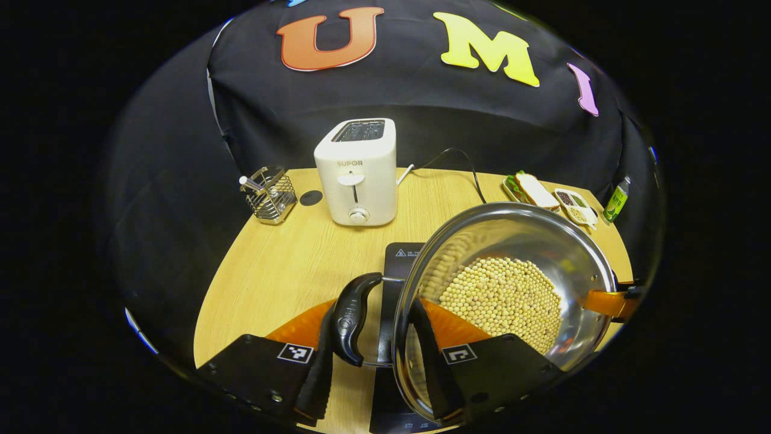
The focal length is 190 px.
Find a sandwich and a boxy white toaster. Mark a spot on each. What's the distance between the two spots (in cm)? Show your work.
Sandwich: at (531, 193), depth ≈ 36.6 cm
Boxy white toaster: at (354, 154), depth ≈ 24.2 cm
Offset across the image ≈ 40.1 cm
Depth offset = 36.6 - 24.2 = 12.4 cm
Total distance = √(offset across the image² + depth offset²) = √(40.1² + 12.4²) = 42.0 cm
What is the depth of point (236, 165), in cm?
49.9
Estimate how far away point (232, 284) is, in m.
0.247
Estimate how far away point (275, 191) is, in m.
0.333
